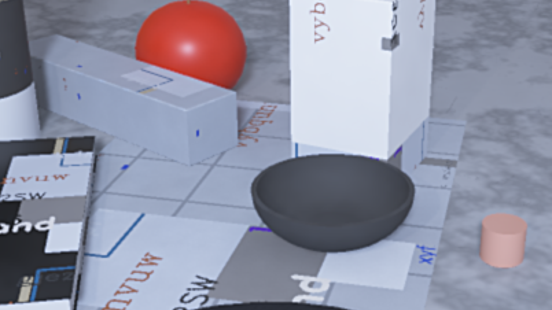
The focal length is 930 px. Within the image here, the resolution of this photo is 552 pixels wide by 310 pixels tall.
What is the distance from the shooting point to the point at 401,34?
0.531 meters

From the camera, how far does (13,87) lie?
0.620 metres

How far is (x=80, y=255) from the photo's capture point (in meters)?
0.508

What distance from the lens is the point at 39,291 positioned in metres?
0.453

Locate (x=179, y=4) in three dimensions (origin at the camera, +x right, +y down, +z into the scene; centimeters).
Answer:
(-7.0, -10.9, 68.9)

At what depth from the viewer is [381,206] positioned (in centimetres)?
53.7

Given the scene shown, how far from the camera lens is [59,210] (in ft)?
1.730

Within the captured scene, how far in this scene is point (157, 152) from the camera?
630mm

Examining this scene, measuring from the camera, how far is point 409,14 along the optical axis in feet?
1.764

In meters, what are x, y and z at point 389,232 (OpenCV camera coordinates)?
(0.060, 0.041, 0.491)
